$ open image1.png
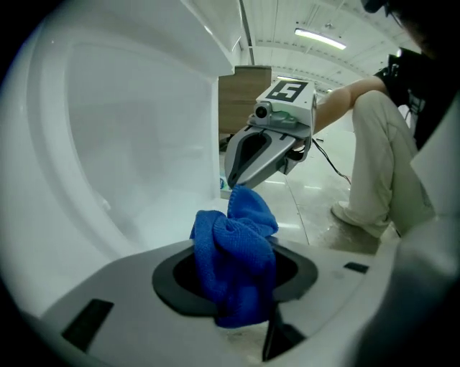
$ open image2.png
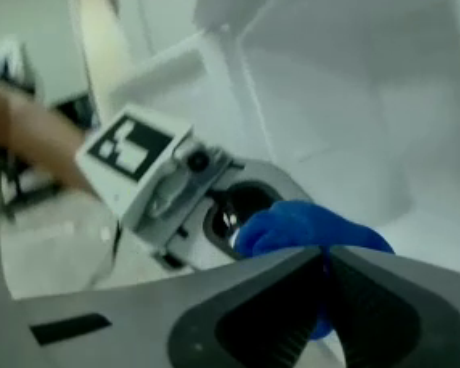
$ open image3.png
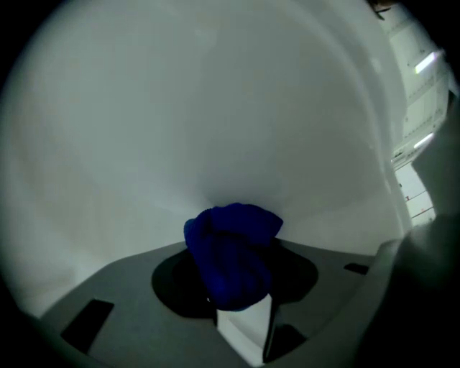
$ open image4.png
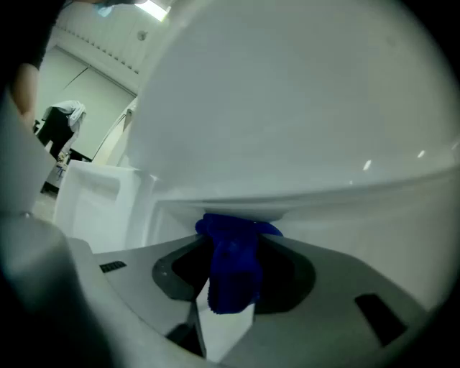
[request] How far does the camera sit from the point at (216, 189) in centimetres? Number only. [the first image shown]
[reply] 31.6
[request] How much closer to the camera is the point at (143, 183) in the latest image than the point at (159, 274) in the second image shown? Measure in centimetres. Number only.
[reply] 44.9
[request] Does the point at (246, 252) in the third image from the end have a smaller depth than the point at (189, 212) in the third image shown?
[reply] Nope
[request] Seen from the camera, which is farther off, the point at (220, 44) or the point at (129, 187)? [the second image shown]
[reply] point at (220, 44)
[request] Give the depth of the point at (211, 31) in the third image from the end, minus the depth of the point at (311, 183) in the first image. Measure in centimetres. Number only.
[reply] -31.0
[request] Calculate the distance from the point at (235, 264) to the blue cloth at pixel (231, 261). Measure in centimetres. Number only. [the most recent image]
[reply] 0.4
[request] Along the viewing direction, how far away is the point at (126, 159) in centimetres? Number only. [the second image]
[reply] 18.5
